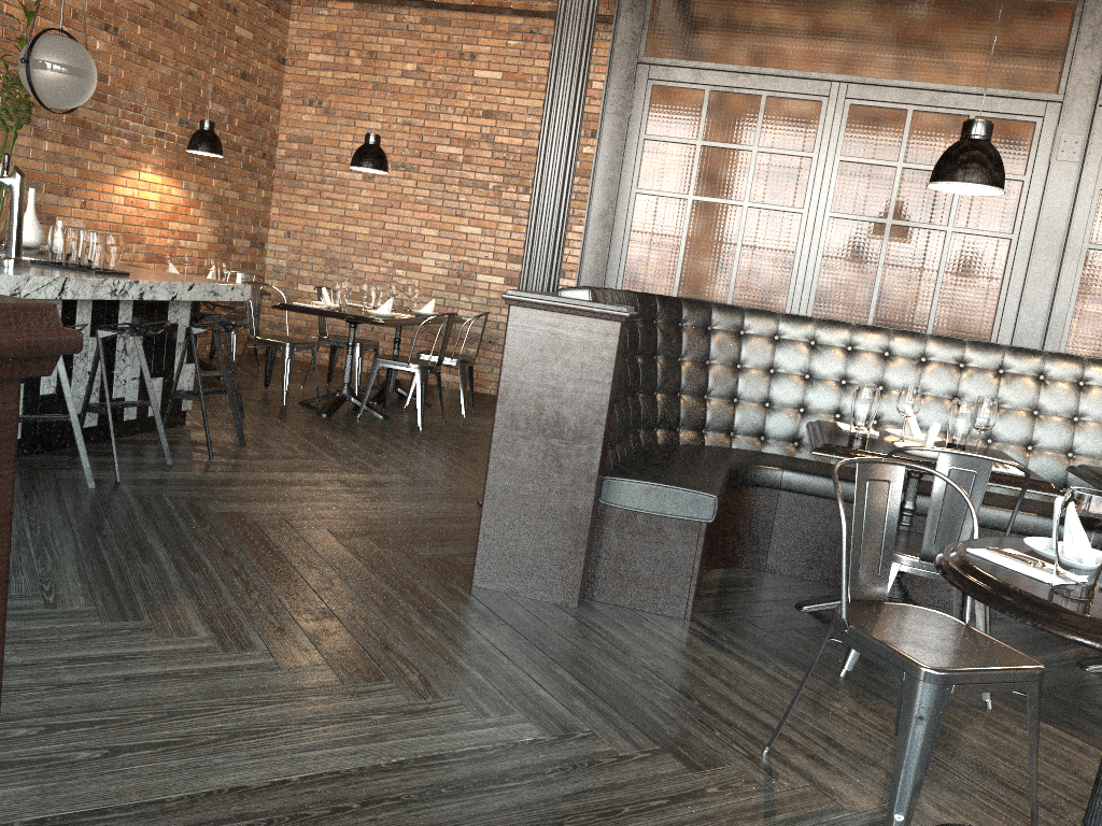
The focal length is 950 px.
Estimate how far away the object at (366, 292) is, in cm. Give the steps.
Edge pixels: (366, 278), (366, 310)
Actual size ≈ 24.2 cm
Size in pixels = 310 − 278 = 32 px
Depth = focal length × actual size / size in pixels = 950 × 24.2 / 32 = 718.4 cm
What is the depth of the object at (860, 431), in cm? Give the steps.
Edge pixels: (837, 426), (878, 431)
Actual size ≈ 18.1 cm
Size in pixels = √((878 − 837)² + (431 − 426)²) = 41 px
Depth = focal length × actual size / size in pixels = 950 × 18.1 / 41 = 419.4 cm
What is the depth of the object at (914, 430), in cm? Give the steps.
Edge pixels: (890, 440), (940, 424)
Actual size ≈ 22.5 cm
Size in pixels = √((940 − 890)² + (440 − 424)²) = 52 px
Depth = focal length × actual size / size in pixels = 950 × 22.5 / 52 = 411.1 cm
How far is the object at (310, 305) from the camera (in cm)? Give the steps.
Edge pixels: (293, 302), (332, 307)
Actual size ≈ 28.4 cm
Size in pixels = √((332 − 293)² + (307 − 302)²) = 39 px
Depth = focal length × actual size / size in pixels = 950 × 28.4 / 39 = 691.8 cm
